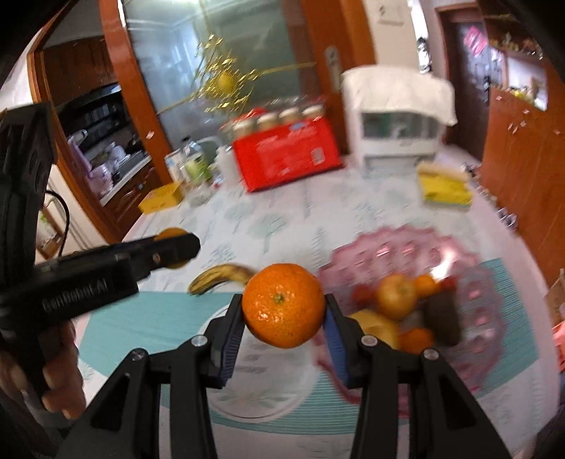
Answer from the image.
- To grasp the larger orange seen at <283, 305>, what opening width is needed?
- About 4.2 cm across.
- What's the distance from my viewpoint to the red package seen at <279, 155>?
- Roughly 54.1 cm from the viewpoint.
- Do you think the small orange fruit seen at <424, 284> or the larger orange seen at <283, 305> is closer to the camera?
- The larger orange, by the look of it.
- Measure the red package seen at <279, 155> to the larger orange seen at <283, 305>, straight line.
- They're about 51.2 cm apart.
